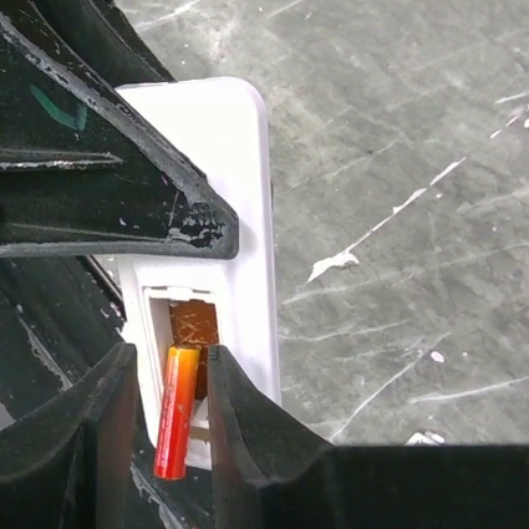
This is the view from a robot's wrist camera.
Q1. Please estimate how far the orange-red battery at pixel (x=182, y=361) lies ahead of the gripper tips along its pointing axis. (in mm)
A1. 7 mm

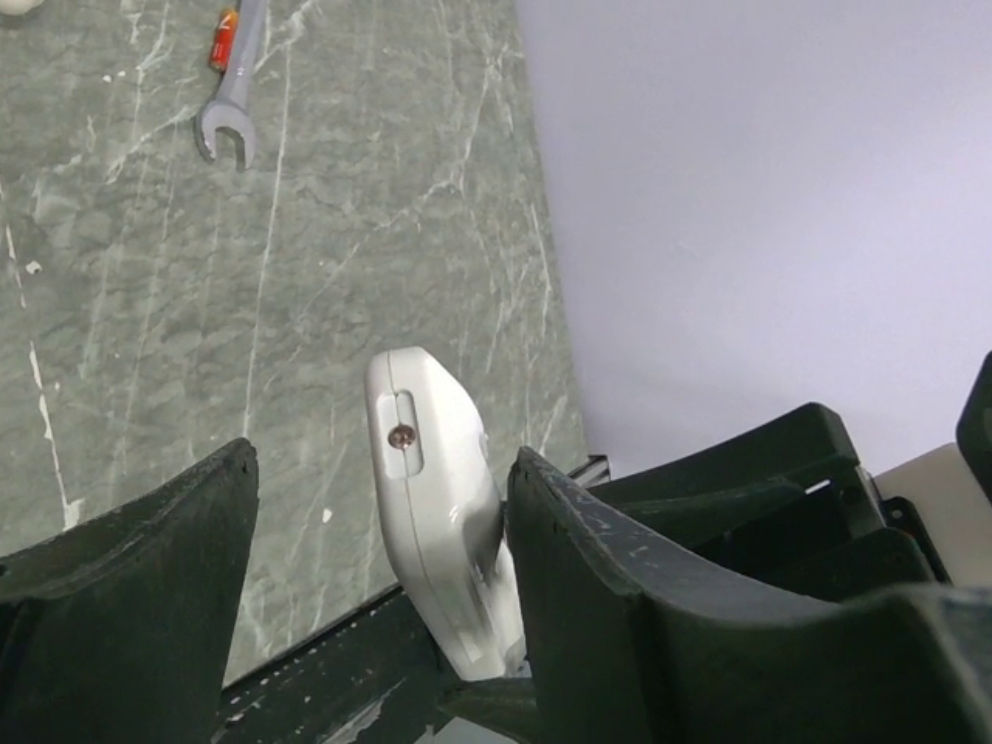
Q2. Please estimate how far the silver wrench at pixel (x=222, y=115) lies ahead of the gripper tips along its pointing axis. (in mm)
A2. 317 mm

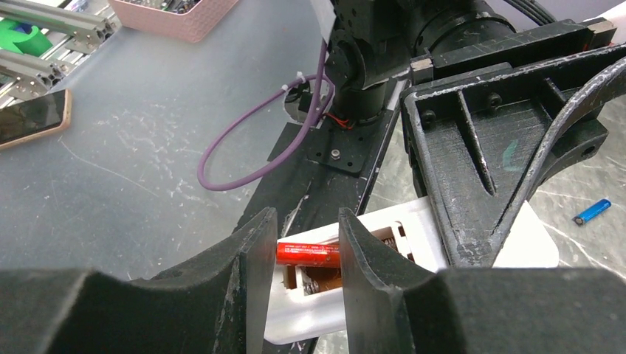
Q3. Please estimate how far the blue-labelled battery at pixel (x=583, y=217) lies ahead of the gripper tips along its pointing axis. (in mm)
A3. 102 mm

